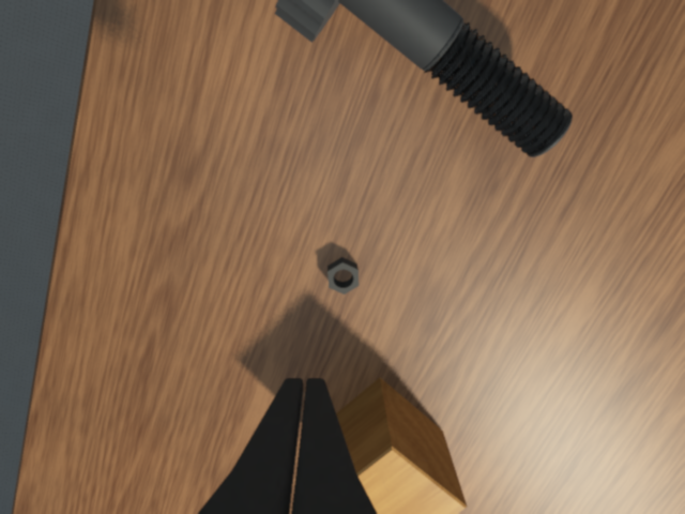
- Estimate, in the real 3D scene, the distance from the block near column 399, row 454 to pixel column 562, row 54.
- About 16.4 centimeters.
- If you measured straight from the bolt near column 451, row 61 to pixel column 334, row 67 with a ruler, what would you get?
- About 4.8 centimeters.
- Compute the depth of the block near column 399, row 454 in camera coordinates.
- About 19.1 centimeters.
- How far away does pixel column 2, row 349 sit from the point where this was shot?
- About 108.4 centimeters.
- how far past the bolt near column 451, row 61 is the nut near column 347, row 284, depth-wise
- About 5.8 centimeters.
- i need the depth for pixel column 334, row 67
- About 18.1 centimeters.
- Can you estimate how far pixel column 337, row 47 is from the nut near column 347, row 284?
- About 9.3 centimeters.
